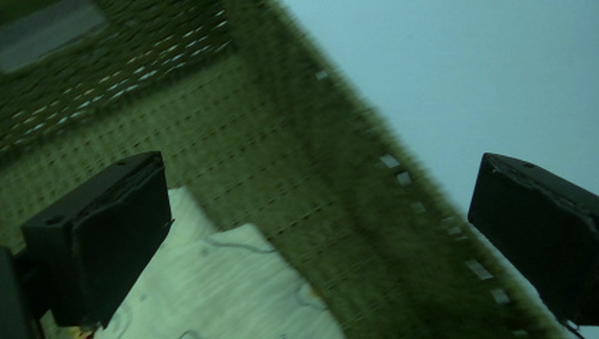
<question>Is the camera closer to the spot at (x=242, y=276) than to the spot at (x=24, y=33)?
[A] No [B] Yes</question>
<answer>[B] Yes</answer>
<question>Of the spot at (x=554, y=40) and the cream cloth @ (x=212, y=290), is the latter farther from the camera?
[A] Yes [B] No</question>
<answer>[B] No</answer>
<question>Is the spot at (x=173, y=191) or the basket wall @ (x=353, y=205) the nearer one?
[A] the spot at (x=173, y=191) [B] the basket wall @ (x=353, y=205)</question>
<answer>[B] the basket wall @ (x=353, y=205)</answer>
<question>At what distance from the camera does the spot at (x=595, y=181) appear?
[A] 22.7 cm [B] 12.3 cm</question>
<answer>[A] 22.7 cm</answer>
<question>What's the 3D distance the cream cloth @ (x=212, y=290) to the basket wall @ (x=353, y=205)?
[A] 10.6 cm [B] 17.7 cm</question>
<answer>[A] 10.6 cm</answer>
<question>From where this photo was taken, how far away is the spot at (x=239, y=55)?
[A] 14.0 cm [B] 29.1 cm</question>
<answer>[B] 29.1 cm</answer>
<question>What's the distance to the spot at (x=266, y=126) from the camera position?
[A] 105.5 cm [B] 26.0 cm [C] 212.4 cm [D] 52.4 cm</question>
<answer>[B] 26.0 cm</answer>
